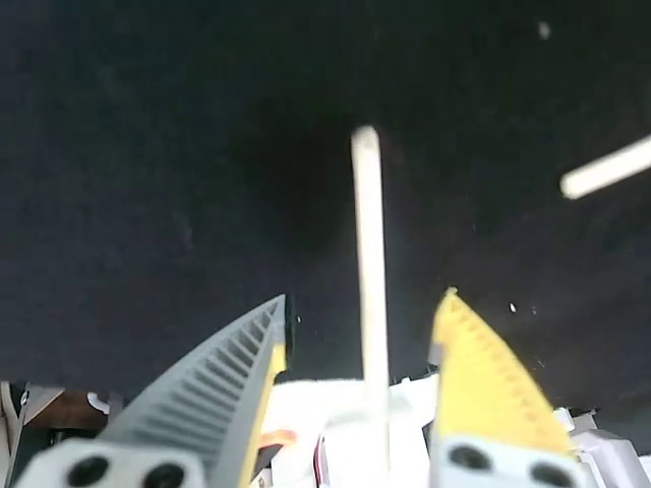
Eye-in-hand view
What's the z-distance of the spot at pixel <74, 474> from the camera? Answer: 6.9cm
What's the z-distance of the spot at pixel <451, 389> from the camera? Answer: 9.2cm
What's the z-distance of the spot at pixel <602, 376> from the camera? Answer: 29.6cm
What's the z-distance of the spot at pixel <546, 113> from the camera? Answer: 10.2cm
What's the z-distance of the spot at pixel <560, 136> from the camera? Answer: 10.9cm
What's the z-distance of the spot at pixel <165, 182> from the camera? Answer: 10.3cm
